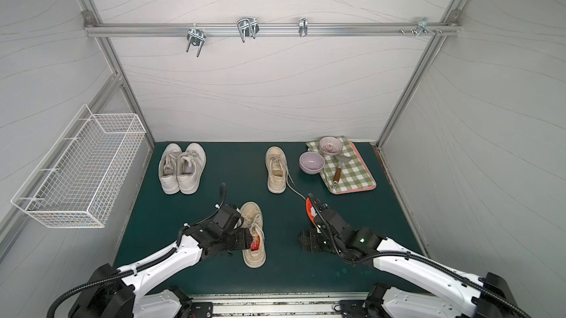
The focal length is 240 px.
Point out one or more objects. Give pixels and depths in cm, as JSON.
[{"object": "white sneaker", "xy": [191, 163], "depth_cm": 103.7}, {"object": "beige sneaker with red insole", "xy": [275, 157], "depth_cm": 107.9}, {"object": "white sneaker", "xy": [168, 169], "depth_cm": 104.0}, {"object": "lilac ceramic bowl", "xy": [311, 162], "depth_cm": 112.5}, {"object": "green white checkered cloth", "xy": [349, 176], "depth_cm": 110.2}, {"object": "wooden handled metal spatula", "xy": [342, 160], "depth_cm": 113.6}]
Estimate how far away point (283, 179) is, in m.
1.026
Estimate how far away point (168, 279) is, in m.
0.524
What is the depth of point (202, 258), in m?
0.603
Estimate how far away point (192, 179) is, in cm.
100.4
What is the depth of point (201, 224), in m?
0.665
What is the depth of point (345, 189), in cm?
105.3
